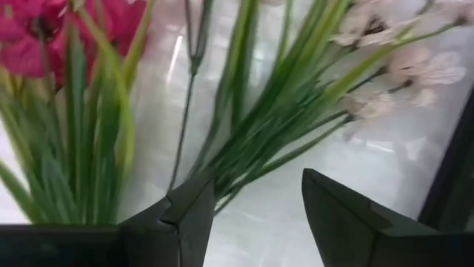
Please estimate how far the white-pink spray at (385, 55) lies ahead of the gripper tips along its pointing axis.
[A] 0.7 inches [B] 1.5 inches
[B] 1.5 inches
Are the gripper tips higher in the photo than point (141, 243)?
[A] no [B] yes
[B] yes
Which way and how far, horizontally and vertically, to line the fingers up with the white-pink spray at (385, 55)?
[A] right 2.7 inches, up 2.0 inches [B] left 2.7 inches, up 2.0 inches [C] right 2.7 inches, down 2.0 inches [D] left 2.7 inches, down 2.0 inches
[A] right 2.7 inches, up 2.0 inches
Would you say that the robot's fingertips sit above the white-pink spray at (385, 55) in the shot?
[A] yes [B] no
[B] no
